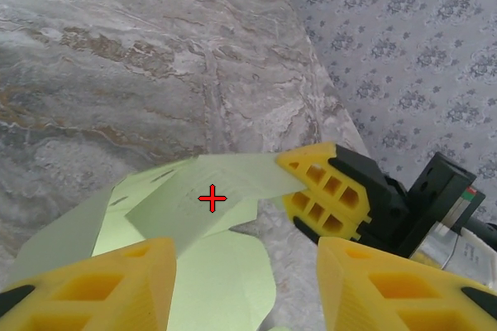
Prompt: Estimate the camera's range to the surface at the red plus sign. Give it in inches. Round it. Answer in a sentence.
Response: The surface at the red plus sign has a depth from the camera of 6 inches.

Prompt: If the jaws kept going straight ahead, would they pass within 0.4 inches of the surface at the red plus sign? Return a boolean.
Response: false

